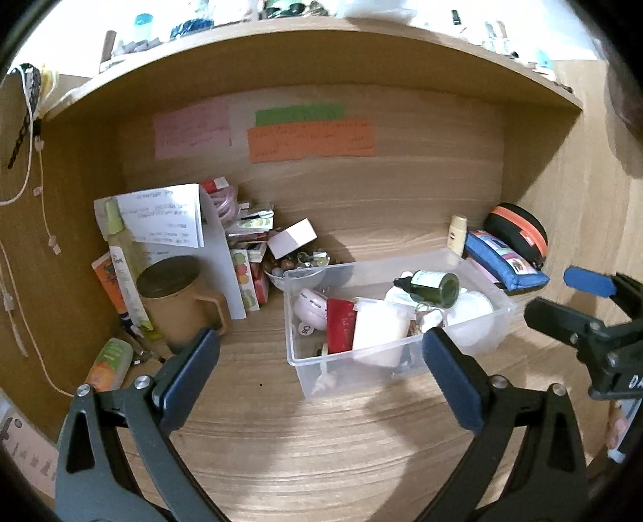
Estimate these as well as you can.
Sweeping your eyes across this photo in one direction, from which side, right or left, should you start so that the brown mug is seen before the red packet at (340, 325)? Left.
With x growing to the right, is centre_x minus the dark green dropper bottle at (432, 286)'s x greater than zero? No.
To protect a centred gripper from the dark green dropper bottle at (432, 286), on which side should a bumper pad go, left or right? Right.
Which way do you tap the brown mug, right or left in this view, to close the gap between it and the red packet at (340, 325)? Right.
